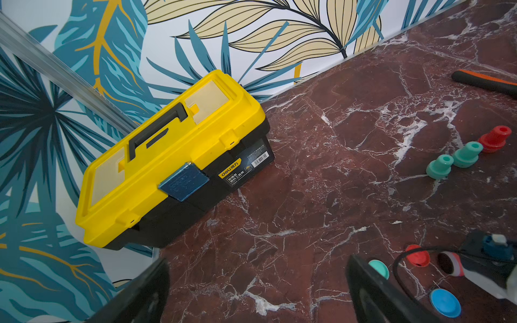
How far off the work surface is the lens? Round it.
14 in
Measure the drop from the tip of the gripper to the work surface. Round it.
10 in
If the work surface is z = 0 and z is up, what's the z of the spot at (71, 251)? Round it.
5 in
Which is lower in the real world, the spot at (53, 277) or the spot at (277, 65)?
the spot at (277, 65)
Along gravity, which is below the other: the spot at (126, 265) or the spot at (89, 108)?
the spot at (126, 265)
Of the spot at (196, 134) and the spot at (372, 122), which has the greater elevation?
the spot at (196, 134)
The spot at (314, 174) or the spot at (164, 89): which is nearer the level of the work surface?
the spot at (314, 174)
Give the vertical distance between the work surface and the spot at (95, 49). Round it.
11 in
